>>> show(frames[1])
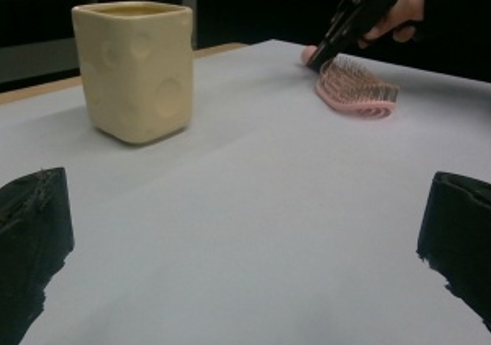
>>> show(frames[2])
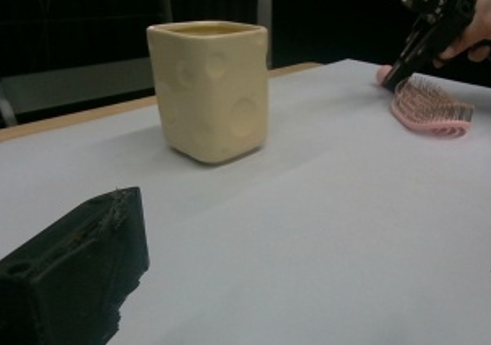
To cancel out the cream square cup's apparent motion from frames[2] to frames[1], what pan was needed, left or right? Left
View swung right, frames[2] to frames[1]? Yes
